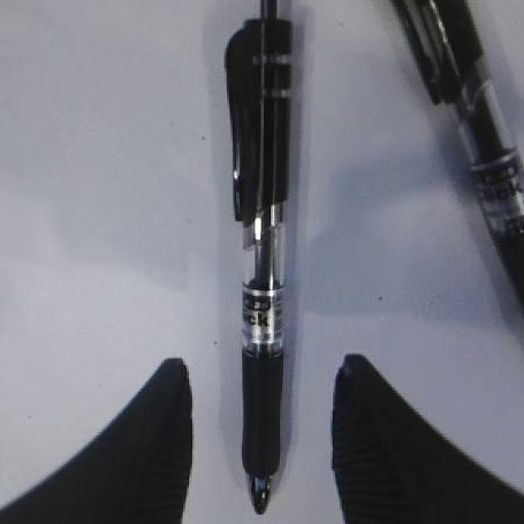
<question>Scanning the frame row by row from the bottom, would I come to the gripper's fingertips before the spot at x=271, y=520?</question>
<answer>No.</answer>
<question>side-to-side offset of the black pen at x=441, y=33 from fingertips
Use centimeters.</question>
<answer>Right by 4.2 centimetres.</answer>
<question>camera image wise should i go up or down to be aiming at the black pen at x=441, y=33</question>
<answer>Up.</answer>
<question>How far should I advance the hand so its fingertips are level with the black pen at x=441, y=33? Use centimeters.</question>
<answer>3.7 centimetres.</answer>
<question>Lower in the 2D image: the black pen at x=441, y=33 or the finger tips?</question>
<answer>The finger tips.</answer>
